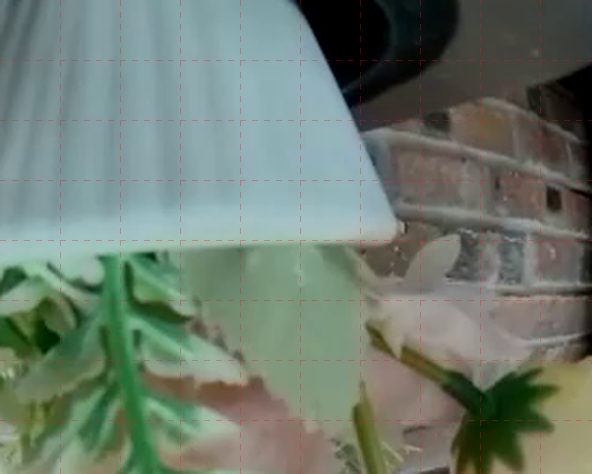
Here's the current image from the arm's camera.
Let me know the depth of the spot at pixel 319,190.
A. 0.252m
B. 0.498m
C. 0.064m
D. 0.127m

C.

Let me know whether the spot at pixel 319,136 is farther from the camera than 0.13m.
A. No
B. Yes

A.

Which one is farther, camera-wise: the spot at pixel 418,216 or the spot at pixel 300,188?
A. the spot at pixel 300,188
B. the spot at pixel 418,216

B.

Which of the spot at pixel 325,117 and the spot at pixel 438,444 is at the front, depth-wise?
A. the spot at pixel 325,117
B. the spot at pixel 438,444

A.

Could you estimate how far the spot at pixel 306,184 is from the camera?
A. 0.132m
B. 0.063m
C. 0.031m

B.

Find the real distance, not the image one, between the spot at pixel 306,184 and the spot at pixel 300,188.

0.002m

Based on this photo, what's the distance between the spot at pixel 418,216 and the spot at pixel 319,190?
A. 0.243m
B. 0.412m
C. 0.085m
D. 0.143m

A.

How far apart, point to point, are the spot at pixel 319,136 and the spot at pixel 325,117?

0.007m

